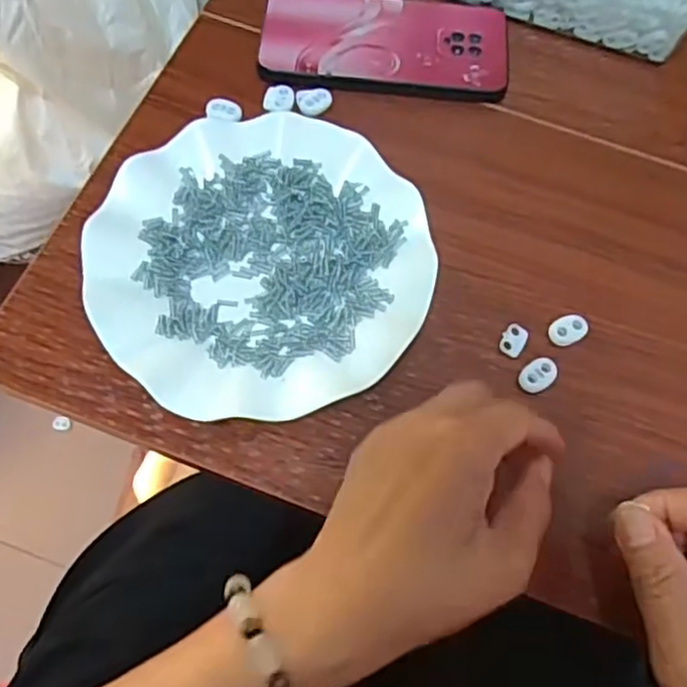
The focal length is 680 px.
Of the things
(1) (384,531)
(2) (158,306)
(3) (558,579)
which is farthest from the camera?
(2) (158,306)

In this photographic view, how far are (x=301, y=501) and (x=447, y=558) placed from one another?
0.364 ft

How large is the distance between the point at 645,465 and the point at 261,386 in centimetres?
20.5

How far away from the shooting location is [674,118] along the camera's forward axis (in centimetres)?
45.4

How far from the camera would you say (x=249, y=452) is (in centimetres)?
35.2

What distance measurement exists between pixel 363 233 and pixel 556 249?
4.67 inches

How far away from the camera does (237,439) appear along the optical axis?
354mm

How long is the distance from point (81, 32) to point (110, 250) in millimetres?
394

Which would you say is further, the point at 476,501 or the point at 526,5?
the point at 526,5

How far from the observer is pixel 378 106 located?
441 millimetres

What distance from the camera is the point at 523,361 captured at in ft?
1.24

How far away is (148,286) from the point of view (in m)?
0.37

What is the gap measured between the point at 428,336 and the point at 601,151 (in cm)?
17.7

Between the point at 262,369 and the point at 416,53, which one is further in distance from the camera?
the point at 416,53

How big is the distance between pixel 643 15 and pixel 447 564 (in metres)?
0.38

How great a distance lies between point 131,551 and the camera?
0.45m

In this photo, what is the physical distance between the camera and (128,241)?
37.8cm

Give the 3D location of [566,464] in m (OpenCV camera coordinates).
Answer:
(0.117, 0.063, 0.355)

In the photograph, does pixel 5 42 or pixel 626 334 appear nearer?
pixel 626 334

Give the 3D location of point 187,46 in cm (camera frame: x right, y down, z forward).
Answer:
(-10.5, -19.9, 45.9)

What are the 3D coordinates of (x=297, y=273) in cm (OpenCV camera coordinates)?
(-2.6, -4.0, 38.7)

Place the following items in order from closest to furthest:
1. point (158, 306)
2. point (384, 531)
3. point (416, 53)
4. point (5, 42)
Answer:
point (384, 531)
point (158, 306)
point (416, 53)
point (5, 42)

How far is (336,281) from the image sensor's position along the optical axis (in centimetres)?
38.3
